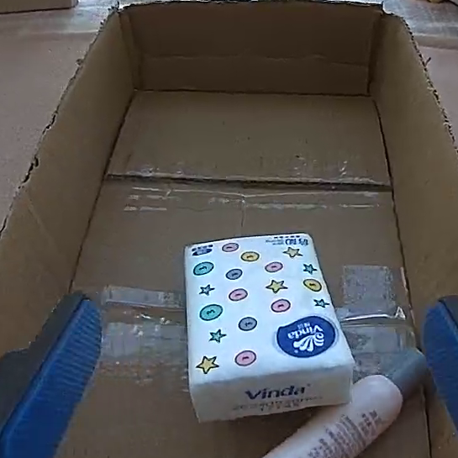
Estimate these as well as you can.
Q1. Hey, how wide's the tissue pack located at x=266, y=330? Roughly is fine. Spell it out.
A1. two inches

Q2. Do you have the cardboard box in sight? (Y/N)
A2. Y

Q3. How far away does the small pale bottle located at x=334, y=439 sit from the point where this was shot? Roughly is fine. Spell it out.
A3. six inches

